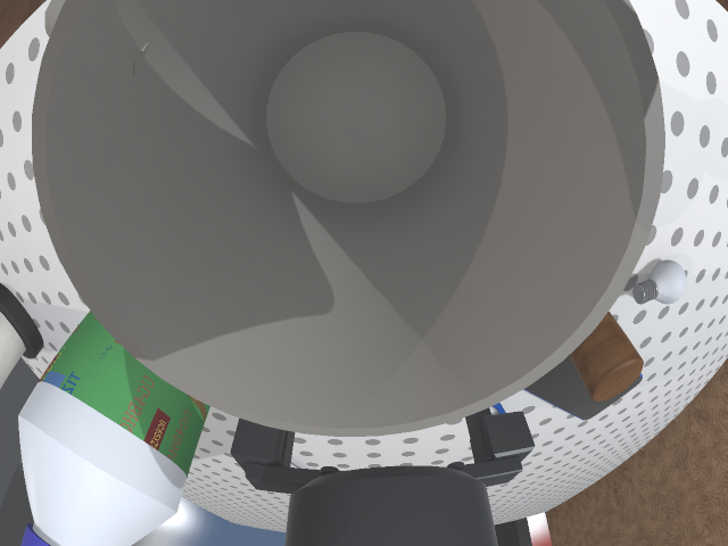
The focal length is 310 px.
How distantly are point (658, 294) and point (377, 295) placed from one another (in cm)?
16.7

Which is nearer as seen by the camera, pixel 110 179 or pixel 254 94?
pixel 110 179

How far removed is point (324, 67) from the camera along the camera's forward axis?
8.1cm

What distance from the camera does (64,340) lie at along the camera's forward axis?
0.583 feet

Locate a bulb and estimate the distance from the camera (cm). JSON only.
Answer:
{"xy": [662, 284], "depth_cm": 11.1}

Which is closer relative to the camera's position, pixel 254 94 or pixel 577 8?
pixel 577 8

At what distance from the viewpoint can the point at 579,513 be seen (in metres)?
0.50

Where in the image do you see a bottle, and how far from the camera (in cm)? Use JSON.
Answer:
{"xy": [106, 445], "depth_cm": 5.0}

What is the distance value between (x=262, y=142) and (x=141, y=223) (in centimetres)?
6.2

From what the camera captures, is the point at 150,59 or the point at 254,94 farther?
the point at 254,94

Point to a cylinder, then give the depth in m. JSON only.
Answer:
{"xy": [606, 361], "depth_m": 0.098}

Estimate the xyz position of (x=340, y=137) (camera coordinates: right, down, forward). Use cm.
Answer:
(-0.8, -4.5, 9.5)

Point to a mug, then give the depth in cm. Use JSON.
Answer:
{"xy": [348, 193], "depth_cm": 10.7}

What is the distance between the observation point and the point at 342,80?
3.30 inches

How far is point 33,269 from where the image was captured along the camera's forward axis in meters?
0.13

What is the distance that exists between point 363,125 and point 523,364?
8.6 centimetres

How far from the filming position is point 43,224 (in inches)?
4.47

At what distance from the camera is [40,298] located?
150mm

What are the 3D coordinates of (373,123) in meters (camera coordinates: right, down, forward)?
(0.003, -0.049, 0.092)

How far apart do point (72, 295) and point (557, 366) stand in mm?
328

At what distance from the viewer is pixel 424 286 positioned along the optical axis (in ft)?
0.20
